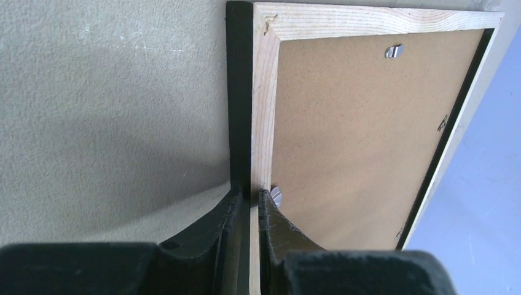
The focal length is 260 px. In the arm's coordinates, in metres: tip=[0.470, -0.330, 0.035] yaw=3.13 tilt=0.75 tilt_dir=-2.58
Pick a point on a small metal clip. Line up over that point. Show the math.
Small metal clip: pixel (393, 52)
Spot straight below the gripper: (238, 183)
Gap right in the picture ~ 0.141 m
Gap up in the picture ~ 0.066 m
Picture right, in the arm's axes = (cos(yaw), sin(yaw)) = (cos(3.13), sin(3.13)) = (-1.000, 0.012)
Picture up, in the arm's axes = (-sin(yaw), cos(yaw)) = (-0.012, -1.000)
Move = gap right * picture right + gap up * picture up = 0.141 * (-1.000, 0.012) + 0.066 * (-0.012, -1.000) = (-0.142, -0.064) m
Goal = tip + move = (0.470, -0.330) + (-0.142, -0.064) = (0.328, -0.394) m
Distance to move = sqrt((-0.142)**2 + (-0.064)**2) = 0.156 m
Already lined up (within 0.02 m)? 0.156 >= 0.02, so no
